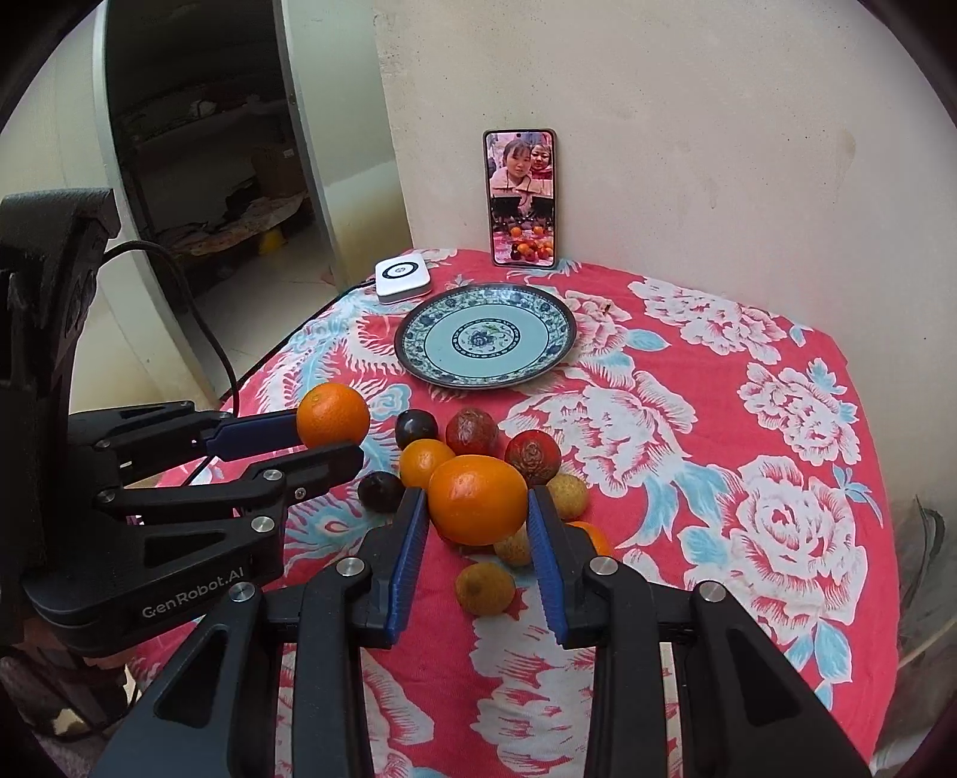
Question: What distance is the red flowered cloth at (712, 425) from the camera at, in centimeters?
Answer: 21.9

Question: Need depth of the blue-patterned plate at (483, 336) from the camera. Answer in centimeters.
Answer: 30.7

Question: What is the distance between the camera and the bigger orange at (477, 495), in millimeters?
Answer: 111

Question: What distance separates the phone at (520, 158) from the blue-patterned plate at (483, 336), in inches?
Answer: 8.0

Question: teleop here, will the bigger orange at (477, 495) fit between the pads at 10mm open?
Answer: No

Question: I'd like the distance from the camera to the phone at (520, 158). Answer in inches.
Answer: 12.6

